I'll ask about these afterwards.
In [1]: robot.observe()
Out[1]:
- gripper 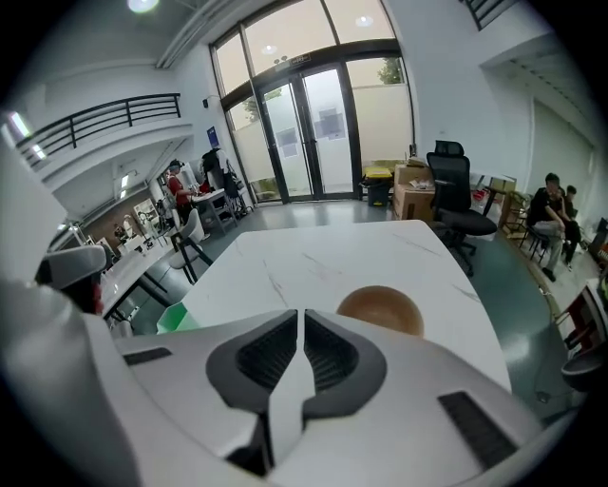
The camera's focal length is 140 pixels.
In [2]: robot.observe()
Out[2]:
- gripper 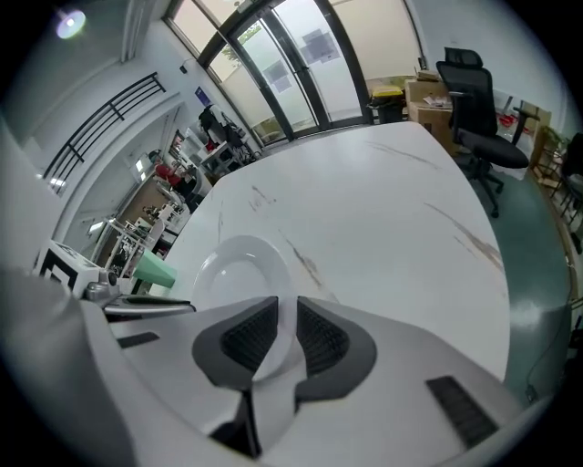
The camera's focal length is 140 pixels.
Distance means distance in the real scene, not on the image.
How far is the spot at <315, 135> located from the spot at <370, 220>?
The distance is about 2.89 meters.
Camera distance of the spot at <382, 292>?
The spot at <382, 292> sits about 0.09 meters away.
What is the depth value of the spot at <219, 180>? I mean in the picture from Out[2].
Close to 0.55 meters.
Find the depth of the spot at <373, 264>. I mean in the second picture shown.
Maybe 0.11 meters.
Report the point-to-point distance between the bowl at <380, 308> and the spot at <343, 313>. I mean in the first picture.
Roughly 0.07 meters.
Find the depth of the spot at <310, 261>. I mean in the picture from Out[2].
Close to 0.14 meters.
